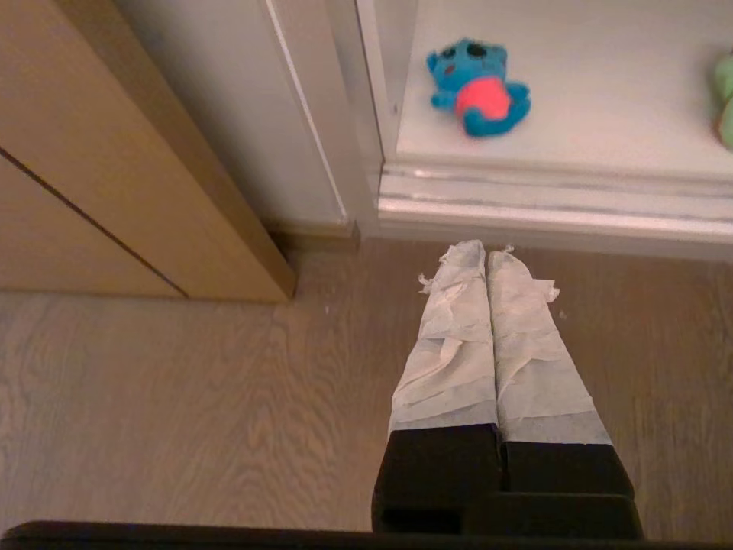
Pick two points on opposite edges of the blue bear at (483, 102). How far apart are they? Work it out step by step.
Physical size ≈ 15.0 cm
Edges: (450, 46), (502, 133)
Apparent size = √((502 − 450)² + (133 − 46)²) = 101 px
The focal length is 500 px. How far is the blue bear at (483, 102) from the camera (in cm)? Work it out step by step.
Distance = focal length × physical size ÷ apparent size = 500 × 15.0 ÷ 101 = 74.3 cm
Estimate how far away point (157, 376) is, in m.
0.694
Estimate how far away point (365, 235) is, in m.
0.769
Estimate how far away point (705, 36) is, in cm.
82.8
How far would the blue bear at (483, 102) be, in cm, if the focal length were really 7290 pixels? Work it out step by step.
Distance = focal length × physical size ÷ apparent size = 7290 × 15.0 ÷ 101 = 1082.7 cm
